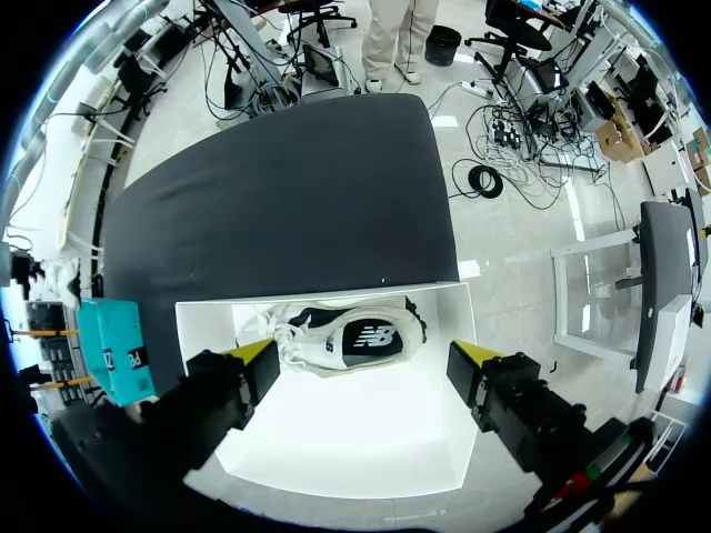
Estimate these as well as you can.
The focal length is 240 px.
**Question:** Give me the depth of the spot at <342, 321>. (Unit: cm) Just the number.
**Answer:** 27.4

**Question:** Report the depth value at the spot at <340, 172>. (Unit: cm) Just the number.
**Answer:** 38.8

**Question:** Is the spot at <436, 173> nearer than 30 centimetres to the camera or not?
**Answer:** No.

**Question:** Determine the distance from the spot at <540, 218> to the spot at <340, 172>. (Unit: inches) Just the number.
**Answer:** 49.6

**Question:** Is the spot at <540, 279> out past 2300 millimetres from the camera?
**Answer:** No.

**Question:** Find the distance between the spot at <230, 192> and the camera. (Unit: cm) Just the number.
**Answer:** 41.0

